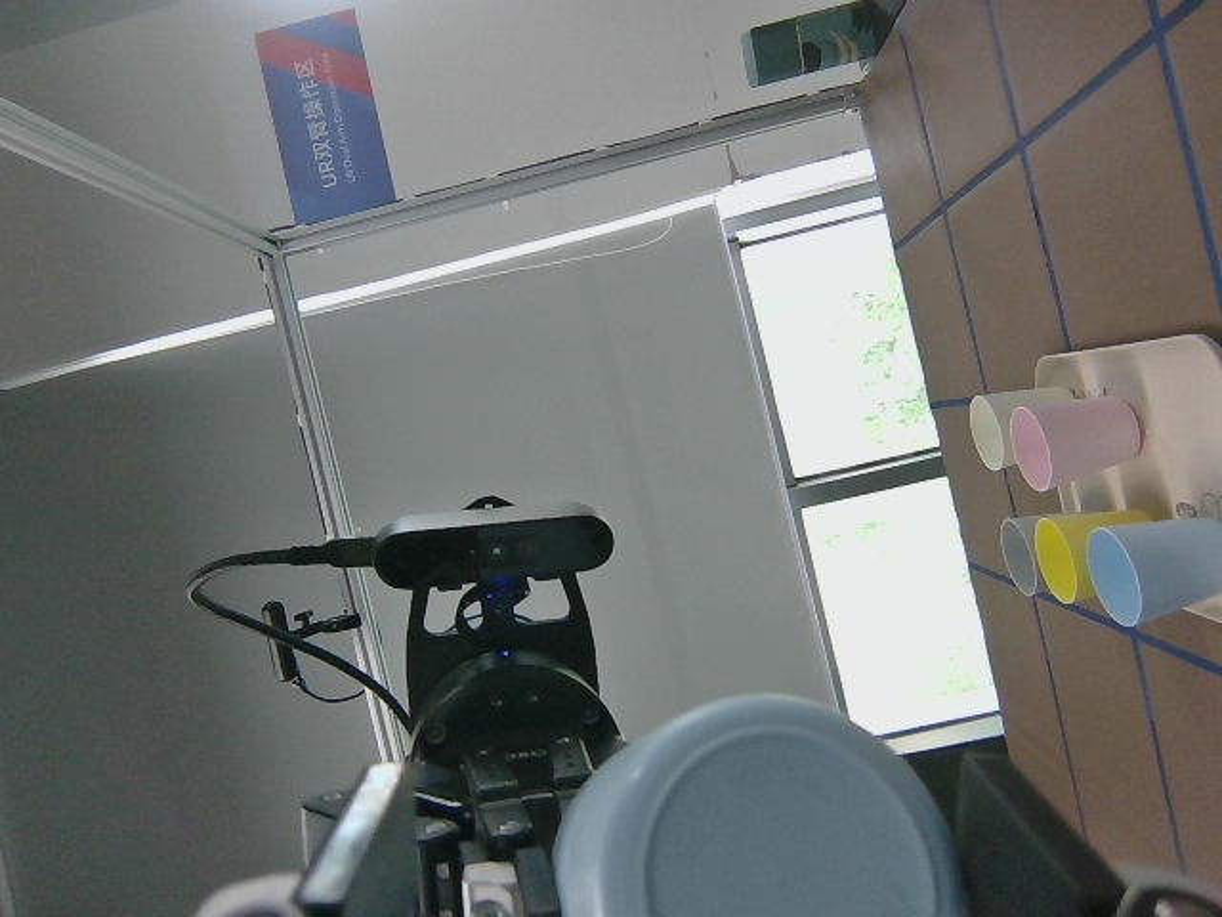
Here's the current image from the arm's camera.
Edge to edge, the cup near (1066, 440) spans 6.3 cm.
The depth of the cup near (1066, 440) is 73.1 cm.
